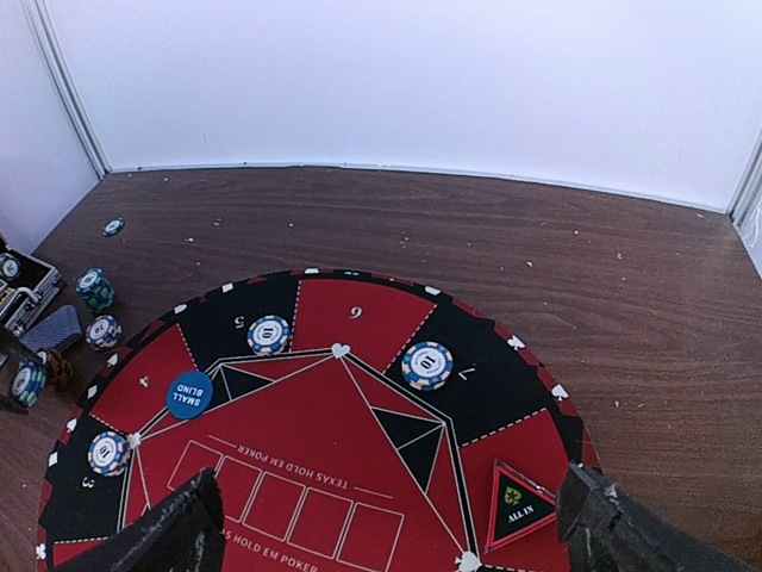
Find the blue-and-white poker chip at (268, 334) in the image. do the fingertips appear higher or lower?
Lower
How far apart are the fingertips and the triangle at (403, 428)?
Approx. 21.0 cm
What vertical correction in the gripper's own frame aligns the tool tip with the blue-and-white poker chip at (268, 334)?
Down by 9.7 cm
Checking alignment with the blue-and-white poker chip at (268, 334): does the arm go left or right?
Left
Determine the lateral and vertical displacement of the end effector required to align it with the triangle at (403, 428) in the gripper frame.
Right by 1.0 cm, down by 13.2 cm
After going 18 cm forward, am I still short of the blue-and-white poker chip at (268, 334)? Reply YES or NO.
YES
